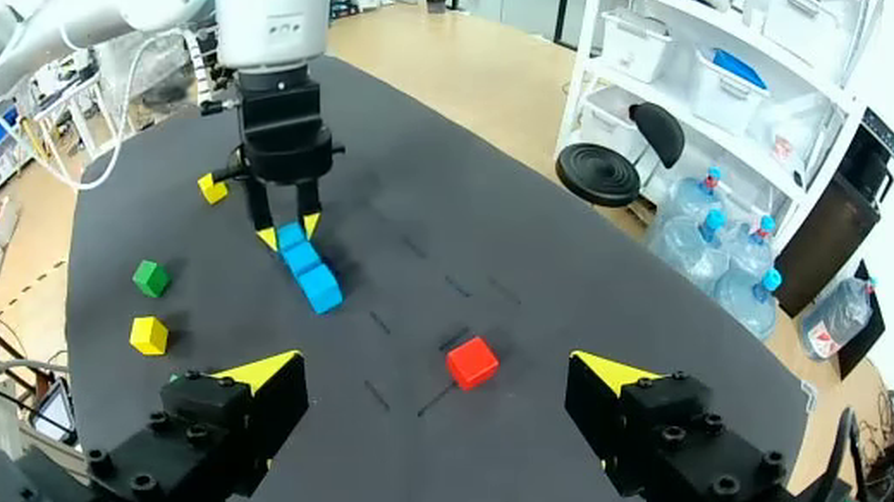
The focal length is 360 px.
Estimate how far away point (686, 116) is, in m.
1.088
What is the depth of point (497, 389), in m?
0.290
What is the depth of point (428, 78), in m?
2.373
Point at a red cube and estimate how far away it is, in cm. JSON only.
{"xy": [470, 361], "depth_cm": 27.7}
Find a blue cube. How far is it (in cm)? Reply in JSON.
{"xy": [318, 284], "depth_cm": 32.2}
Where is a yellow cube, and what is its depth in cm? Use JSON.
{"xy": [150, 332], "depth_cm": 26.0}
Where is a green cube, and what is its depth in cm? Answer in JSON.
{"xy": [150, 275], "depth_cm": 31.0}
